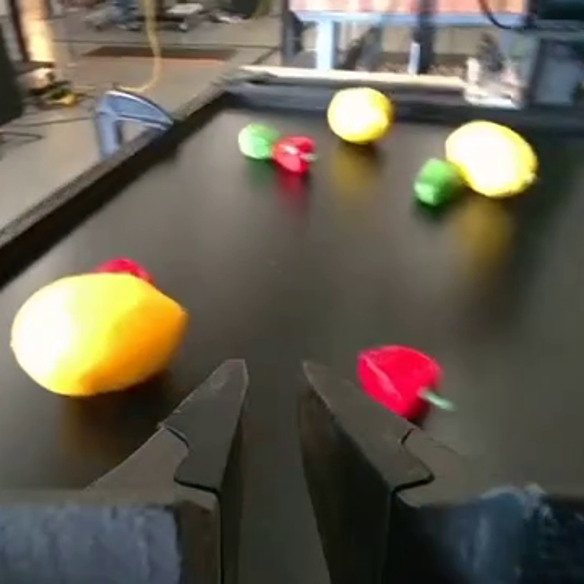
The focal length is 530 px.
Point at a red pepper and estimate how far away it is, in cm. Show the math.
Position in the image: (292, 148)
Edge pixels: (273, 154), (313, 154)
Apparent size = 313 − 273 = 40 px
Real size ≈ 3.7 cm
Distance from the camera = focal length × real size ÷ apparent size = 530 × 3.7 ÷ 40 = 49.0 cm
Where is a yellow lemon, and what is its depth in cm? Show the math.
Position in the image: (98, 325)
Edge pixels: (12, 334), (182, 334)
Apparent size = 182 − 12 = 170 px
Real size ≈ 8.1 cm
Distance from the camera = focal length × real size ÷ apparent size = 530 × 8.1 ÷ 170 = 25.3 cm
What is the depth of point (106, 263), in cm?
36.9
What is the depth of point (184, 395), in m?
0.265
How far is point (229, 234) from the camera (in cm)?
39.0
